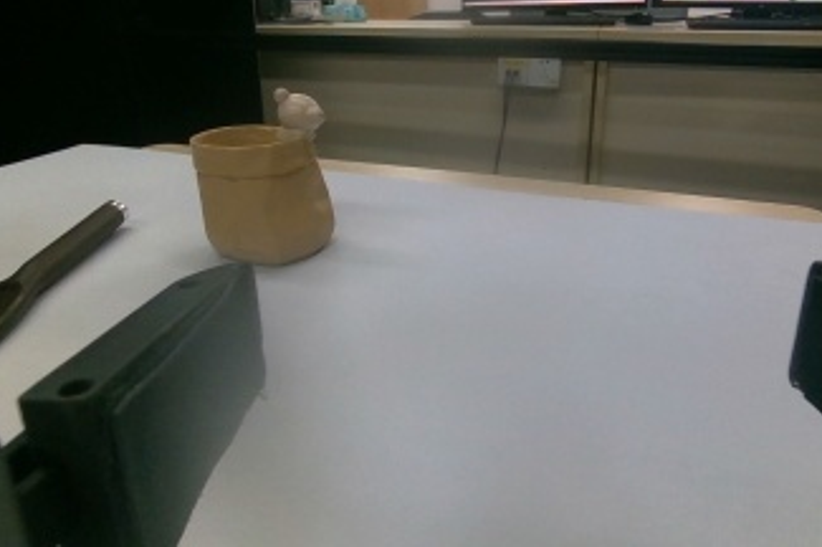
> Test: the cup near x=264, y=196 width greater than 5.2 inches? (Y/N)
N.
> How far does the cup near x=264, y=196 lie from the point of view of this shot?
33 centimeters.
